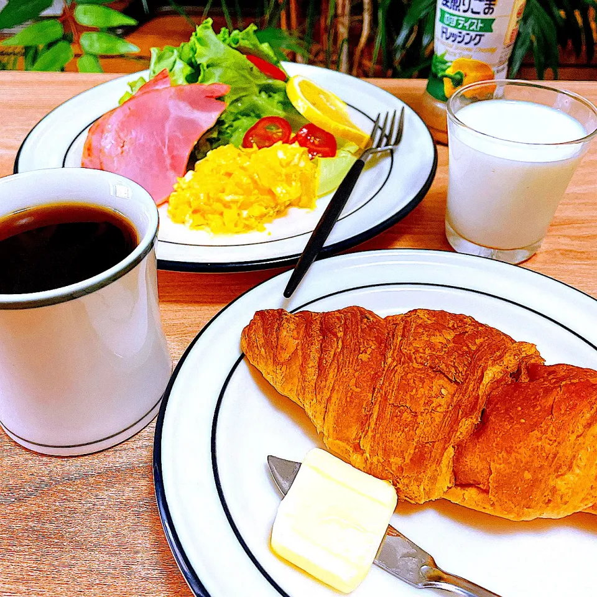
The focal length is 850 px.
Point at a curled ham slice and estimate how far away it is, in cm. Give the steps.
Position in the image: (153, 133)
Edges: (84, 166), (226, 84)
Apparent span = sqrt((226 - 84)**2 + (166 - 84)**2) = 164 px
Real span ~ 9.0 cm
Distance = focal length * real span / apparent span = 850 * 9.0 / 164 = 46.6 cm
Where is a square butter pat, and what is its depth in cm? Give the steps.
Position in the image: (333, 520)
Edges: (326, 583), (339, 459)
Apparent span = sqrt((339 - 326)**2 + (583 - 459)**2) = 125 px
Real span ~ 4.4 cm
Distance = focal length * real span / apparent span = 850 * 4.4 / 125 = 29.9 cm
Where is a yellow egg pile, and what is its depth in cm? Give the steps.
Position in the image: (244, 188)
Edges: (168, 206), (317, 170)
Apparent span = sqrt((317 - 168)**2 + (206 - 170)**2) = 153 px
Real span ~ 7.9 cm
Distance = focal length * real span / apparent span = 850 * 7.9 / 153 = 43.9 cm
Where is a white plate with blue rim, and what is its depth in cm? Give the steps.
Position in the image: (297, 224)
Edges: (14, 165), (428, 189)
Apparent span = sqrt((428 - 14)**2 + (189 - 165)**2) = 415 px
Real span ~ 21.6 cm
Distance = focal length * real span / apparent span = 850 * 21.6 / 415 = 44.2 cm
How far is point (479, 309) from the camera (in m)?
0.37
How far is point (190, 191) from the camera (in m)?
0.43
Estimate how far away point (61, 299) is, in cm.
29.7
